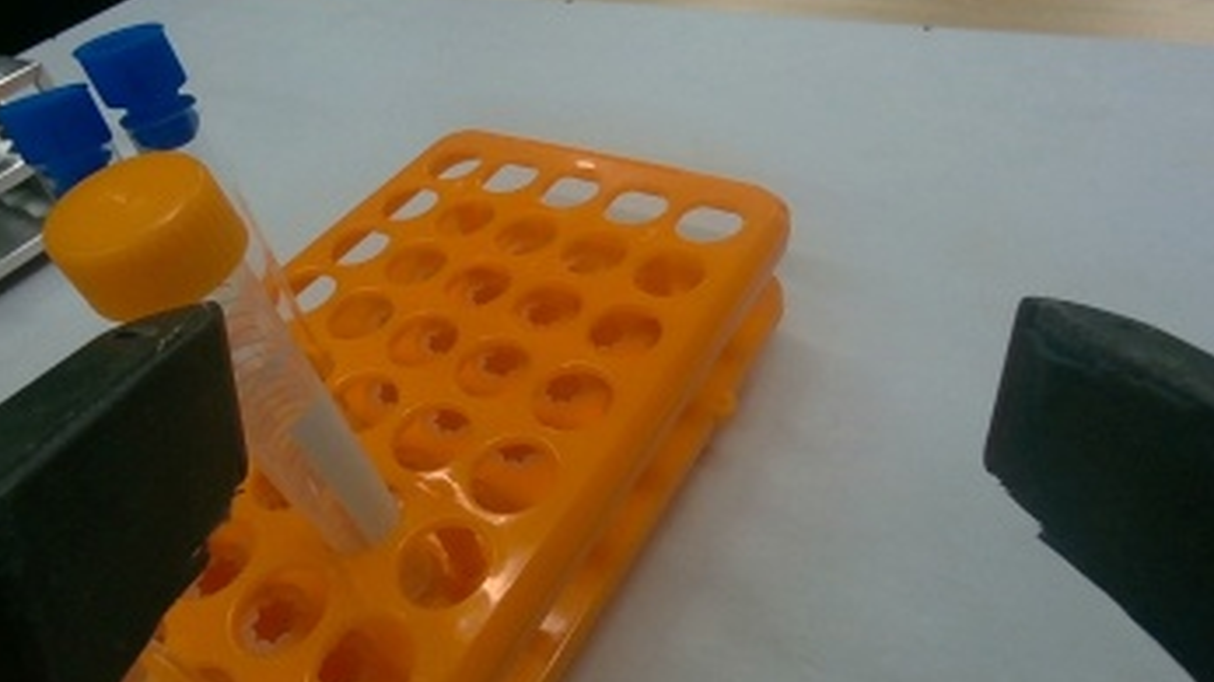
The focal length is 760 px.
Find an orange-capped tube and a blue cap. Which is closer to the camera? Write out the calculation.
Orange-capped tube: at (145, 229), depth: about 8.6 cm
Blue cap: at (131, 61), depth: about 13.4 cm
Depths: 8.6 < 13.4
Closer: orange-capped tube
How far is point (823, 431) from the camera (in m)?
0.205
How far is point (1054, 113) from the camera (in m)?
0.289
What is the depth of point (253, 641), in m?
0.142
